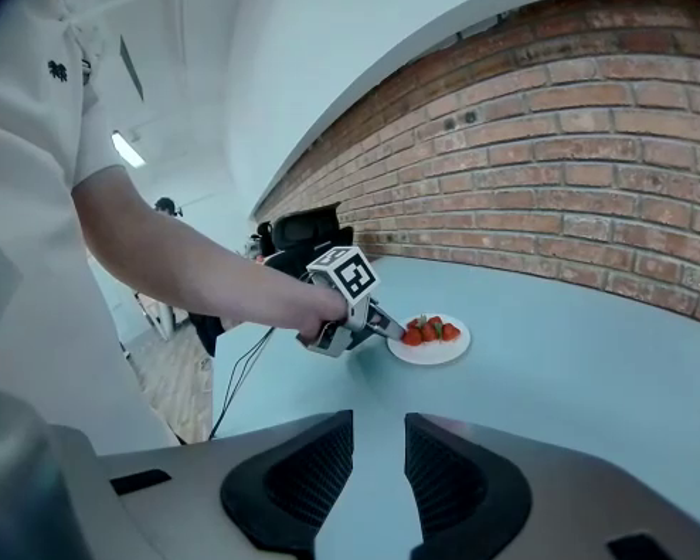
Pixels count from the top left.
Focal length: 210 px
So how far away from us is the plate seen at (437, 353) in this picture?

About 32.3 centimetres from the camera.

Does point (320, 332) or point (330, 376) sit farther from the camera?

Point (330, 376).

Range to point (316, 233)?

Depth: 89.8 centimetres.

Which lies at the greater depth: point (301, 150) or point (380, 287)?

I'd go with point (301, 150).

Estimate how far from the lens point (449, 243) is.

That's 68.1 centimetres.

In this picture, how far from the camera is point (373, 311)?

Roughly 33.8 centimetres.

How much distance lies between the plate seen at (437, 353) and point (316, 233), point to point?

71.4 centimetres or so.

